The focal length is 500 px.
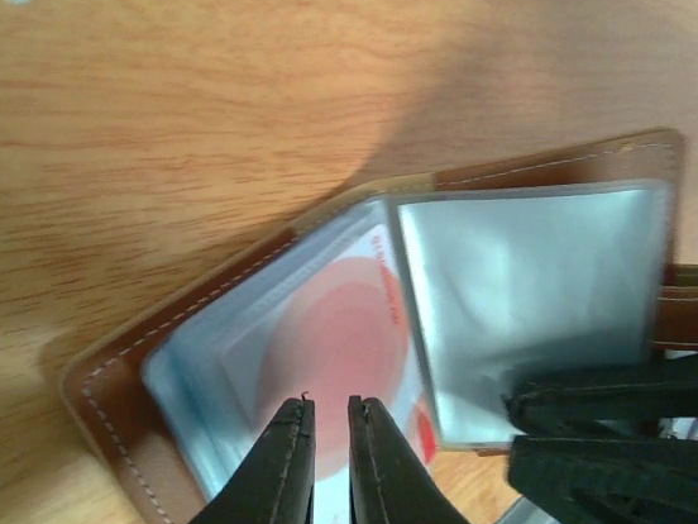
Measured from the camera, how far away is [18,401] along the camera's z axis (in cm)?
8.2

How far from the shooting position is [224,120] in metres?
0.100

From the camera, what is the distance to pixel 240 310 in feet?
0.317

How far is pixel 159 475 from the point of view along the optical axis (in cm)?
9.8

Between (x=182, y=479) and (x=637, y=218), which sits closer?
(x=182, y=479)

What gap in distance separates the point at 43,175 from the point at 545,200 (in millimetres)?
114

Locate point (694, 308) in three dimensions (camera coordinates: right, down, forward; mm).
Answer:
(89, 12, 130)

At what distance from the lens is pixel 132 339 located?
92 mm

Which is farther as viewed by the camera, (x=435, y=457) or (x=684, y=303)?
(x=435, y=457)

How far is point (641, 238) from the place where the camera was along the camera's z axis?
0.130m

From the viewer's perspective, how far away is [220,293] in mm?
102

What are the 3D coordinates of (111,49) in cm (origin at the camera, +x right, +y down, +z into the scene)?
(-4.1, -3.6, 8.2)

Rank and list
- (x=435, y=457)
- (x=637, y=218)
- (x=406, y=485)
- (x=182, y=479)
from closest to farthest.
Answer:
(x=406, y=485)
(x=182, y=479)
(x=637, y=218)
(x=435, y=457)

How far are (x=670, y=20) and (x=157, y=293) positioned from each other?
1.103 ft

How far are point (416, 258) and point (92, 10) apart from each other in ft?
0.301

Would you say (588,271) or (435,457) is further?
(435,457)

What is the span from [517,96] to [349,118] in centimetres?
8.8

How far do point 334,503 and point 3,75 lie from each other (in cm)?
11.6

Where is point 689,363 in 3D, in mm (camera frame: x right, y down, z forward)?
(91, 27, 135)

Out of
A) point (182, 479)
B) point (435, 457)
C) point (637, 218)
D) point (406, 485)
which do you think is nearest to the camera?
point (406, 485)

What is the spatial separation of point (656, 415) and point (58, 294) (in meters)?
0.148

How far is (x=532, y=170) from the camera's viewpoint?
13.0 cm

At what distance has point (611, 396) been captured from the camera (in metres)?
0.138
